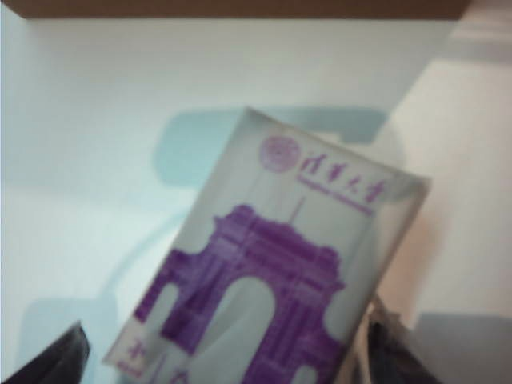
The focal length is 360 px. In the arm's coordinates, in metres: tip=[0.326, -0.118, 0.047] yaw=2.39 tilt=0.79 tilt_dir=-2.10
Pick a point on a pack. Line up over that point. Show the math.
Pack: pixel (276, 280)
Going straight down, the gripper lands at: (227, 338)
Offset right in the picture ≈ 0.015 m
Offset up in the picture ≈ 0.015 m
Picture right, in the arm's axes = (cos(yaw), sin(yaw)) = (cos(2.39), sin(2.39)) = (-0.731, 0.683)
Picture up, in the arm's axes = (-sin(yaw), cos(yaw)) = (-0.683, -0.731)
Move = offset right × picture right + offset up × picture up = 0.015 × (-0.731, 0.683) + 0.015 × (-0.683, -0.731) = (-0.021, -0.001) m
New position = tip + move = (0.326, -0.118) + (-0.021, -0.001) = (0.305, -0.119) m
Distance to move = √((-0.021)² + (-0.001)²) = 0.021 m
Lined up already (within 0.02 m)? 0.021 ≥ 0.02, so no
